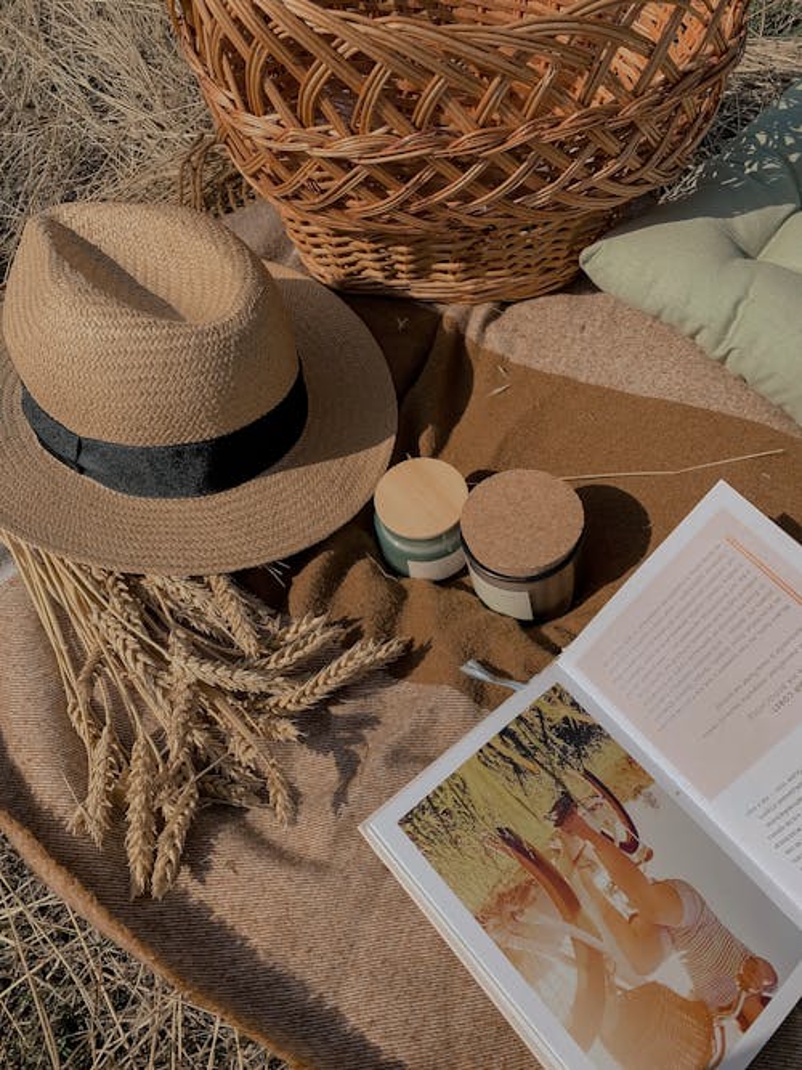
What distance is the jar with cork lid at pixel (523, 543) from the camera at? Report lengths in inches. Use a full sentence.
The camera sees the jar with cork lid at pixel (523, 543) at a depth of 36.8 inches.
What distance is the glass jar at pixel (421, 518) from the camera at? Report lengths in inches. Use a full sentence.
The camera sees the glass jar at pixel (421, 518) at a depth of 38.4 inches.
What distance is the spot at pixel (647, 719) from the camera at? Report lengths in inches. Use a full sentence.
The camera sees the spot at pixel (647, 719) at a depth of 35.5 inches.
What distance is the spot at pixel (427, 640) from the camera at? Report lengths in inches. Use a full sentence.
The camera sees the spot at pixel (427, 640) at a depth of 38.7 inches.
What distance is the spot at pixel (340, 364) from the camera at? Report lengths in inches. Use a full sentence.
The camera sees the spot at pixel (340, 364) at a depth of 42.9 inches.
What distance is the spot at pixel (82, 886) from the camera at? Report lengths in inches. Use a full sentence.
The camera sees the spot at pixel (82, 886) at a depth of 35.2 inches.
